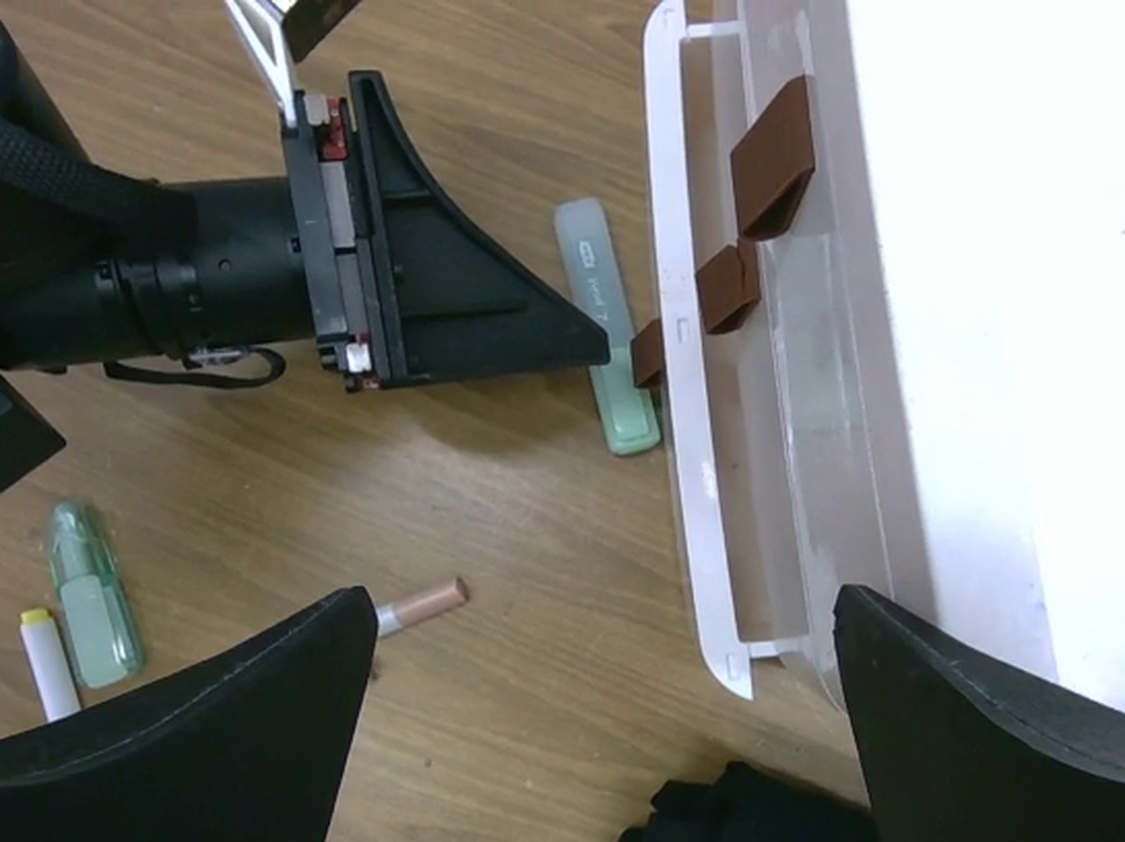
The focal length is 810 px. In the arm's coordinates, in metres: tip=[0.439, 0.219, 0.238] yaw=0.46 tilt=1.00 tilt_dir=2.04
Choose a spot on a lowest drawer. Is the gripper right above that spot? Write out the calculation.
Lowest drawer: pixel (680, 413)
Spot straight below the gripper: (627, 604)
Gap right in the image: about 0.022 m
Gap up in the image: about 0.069 m
Image right, in the arm's axes = (cos(yaw), sin(yaw)) = (cos(0.46), sin(0.46)) = (0.896, 0.444)
Image up, in the arm's axes = (-sin(yaw), cos(yaw)) = (-0.444, 0.896)
Move = gap right * image right + gap up * image up = 0.022 * (0.896, 0.444) + 0.069 * (-0.444, 0.896) = (-0.011, 0.072) m
Target = tip + move = (0.439, 0.219) + (-0.011, 0.072) = (0.428, 0.291) m
Distance to move = sqrt((-0.011)^2 + 0.072^2) = 0.073 m
Lined up (within 0.02 m)? 0.073 >= 0.02, so no
